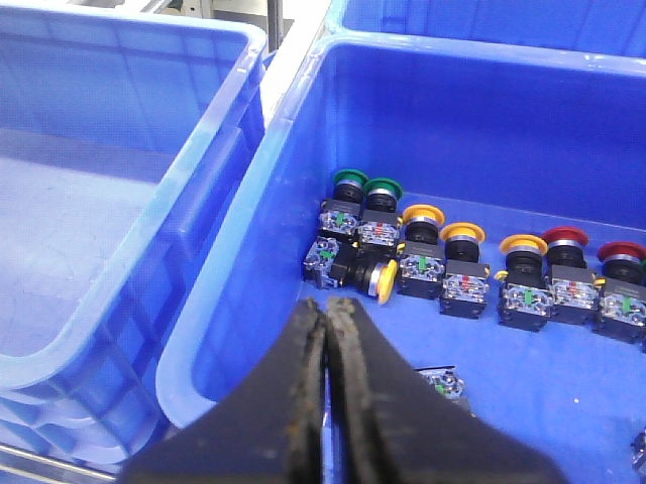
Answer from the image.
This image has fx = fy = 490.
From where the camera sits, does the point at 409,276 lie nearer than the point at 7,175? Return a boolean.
True

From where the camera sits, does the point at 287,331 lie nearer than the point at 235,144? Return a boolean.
True

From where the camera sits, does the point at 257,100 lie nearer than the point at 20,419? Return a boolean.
False

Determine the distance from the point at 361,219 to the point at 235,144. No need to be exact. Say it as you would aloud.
Fourteen centimetres

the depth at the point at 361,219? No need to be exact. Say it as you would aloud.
Forty-five centimetres

